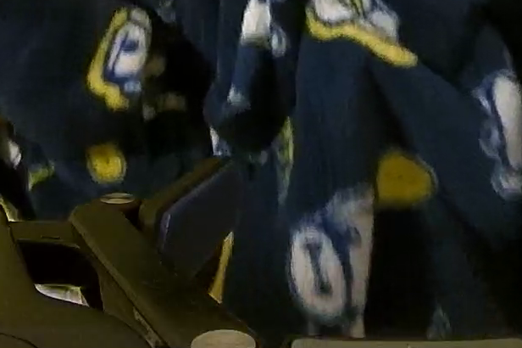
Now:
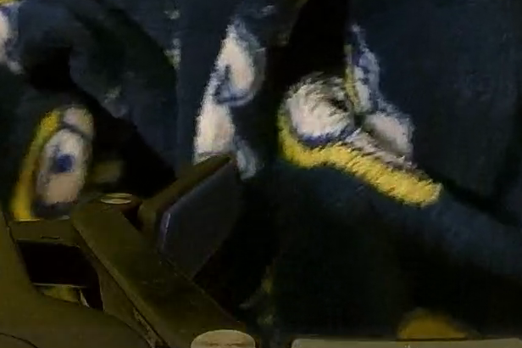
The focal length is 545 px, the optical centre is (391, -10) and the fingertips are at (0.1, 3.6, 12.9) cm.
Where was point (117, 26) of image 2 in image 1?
out of view
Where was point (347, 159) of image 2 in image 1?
[355, 33]
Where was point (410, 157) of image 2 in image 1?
[396, 40]
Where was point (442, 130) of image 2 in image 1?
[418, 21]
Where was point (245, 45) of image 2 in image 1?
out of view
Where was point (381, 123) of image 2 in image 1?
[378, 17]
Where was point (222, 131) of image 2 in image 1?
[262, 21]
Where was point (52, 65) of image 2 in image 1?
out of view
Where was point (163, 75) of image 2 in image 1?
out of view
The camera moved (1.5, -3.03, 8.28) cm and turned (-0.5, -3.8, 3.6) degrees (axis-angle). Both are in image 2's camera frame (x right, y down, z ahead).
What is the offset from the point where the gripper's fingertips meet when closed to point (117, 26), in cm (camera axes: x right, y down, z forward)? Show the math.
Match in image 1: out of view, so can't triangulate
Estimated depth ≈ 21.7 cm
Right of the camera ≈ -12.0 cm
Down from the camera ≈ 1.6 cm
Offset = (right, down, depth) - fingertips = (-12.0, 1.6, 21.7) - (0.1, 3.6, 12.9) = (-12.1, -2.0, 8.8) cm
If I closed now, would that point be between the fingertips? no
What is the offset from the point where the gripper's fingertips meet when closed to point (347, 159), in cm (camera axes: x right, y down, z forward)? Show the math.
Match in image 1: (355, 33)
Lens distortion: small
Corrected for the turn = (355, 33) rotated by (0.5, 3.8, -3.6) degrees = (394, 29)
Parallax in y = 29 - 159 = -130 px
Pixels from centre = 29 - (-10) = 39 px
Depth = (focal length · move down - pixels from centre · move ahead) / parallax = (545 · (-3.03) - 39 · 8.28) / (-130) = (-1651.35 - 322.92) / (-130) = -1974.27 / (-130) = 15.2 cm
Right of the camera ≈ -1.3 cm
Down from the camera ≈ 4.9 cm
Offset = (right, down, depth) - fingertips = (-1.3, 4.9, 15.2) - (0.1, 3.6, 12.9) = (-1.4, 1.3, 2.3) cm
If I closed now, would that point be between the fingertips? no
